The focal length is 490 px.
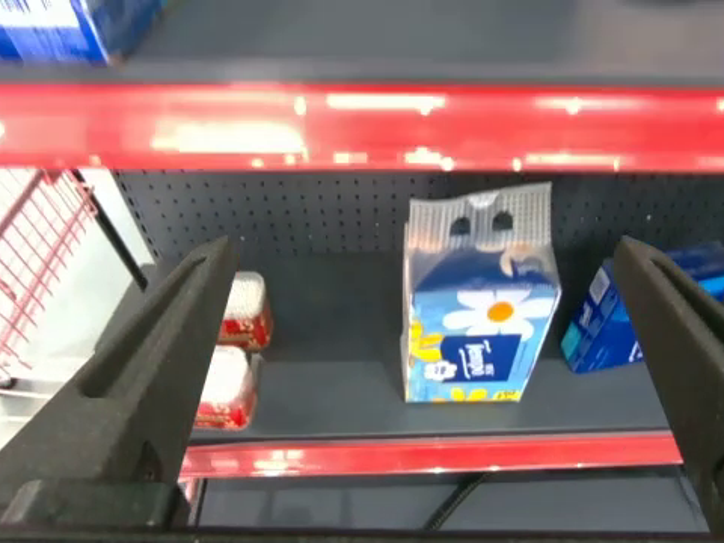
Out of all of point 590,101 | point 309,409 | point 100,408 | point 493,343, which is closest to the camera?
point 100,408

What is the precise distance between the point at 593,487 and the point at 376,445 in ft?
1.731

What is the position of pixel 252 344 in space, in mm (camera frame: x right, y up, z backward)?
(-134, -91, -630)

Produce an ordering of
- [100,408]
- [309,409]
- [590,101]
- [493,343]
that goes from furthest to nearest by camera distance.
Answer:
[309,409]
[493,343]
[590,101]
[100,408]

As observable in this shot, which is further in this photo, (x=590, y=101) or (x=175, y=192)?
(x=175, y=192)

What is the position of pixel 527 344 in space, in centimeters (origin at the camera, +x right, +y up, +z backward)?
(16.5, -7.2, -48.7)

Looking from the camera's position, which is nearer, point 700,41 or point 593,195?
point 700,41

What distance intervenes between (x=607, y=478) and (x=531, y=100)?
85.6 centimetres

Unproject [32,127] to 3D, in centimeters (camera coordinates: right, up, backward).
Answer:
(-15.7, 6.9, -24.5)

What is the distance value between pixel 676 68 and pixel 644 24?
5.6 cm

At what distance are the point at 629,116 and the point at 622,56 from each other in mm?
39

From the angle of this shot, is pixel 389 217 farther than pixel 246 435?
Yes

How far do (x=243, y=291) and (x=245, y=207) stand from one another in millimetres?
139

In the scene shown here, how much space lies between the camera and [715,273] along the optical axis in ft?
1.648

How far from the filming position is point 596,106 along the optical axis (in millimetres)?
236

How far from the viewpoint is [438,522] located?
2.746ft

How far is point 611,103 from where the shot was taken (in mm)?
236

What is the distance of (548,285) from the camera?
17.06 inches

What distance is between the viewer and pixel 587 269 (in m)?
0.695

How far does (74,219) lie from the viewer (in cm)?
61.2

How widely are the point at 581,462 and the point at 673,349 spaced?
1.794 ft

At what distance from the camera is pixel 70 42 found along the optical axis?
0.234 metres

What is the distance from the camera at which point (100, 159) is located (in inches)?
9.86
